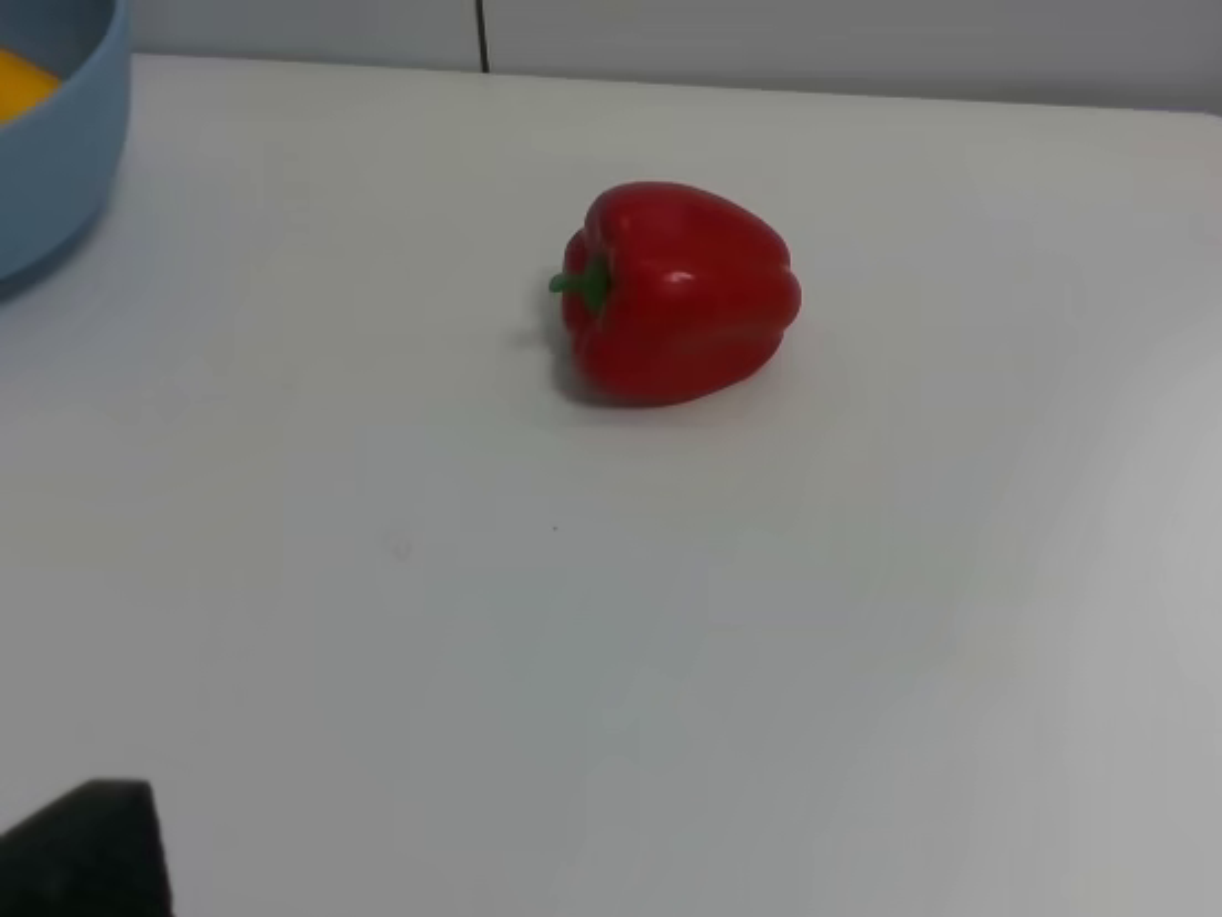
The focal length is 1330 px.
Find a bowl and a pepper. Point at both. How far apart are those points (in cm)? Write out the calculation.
Bowl: pixel (56, 156), depth ≈ 49.8 cm
Pepper: pixel (676, 295), depth ≈ 48.8 cm
Gap in the image plane ≈ 23.5 cm
Depth gap = 49.8 - 48.8 = 1.0 cm
Distance = √(gap in the image plane² + depth gap²) = √(23.5² + 1.0²) = 23.5 cm
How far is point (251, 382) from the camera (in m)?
0.536
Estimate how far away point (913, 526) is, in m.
0.502
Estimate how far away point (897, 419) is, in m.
0.538
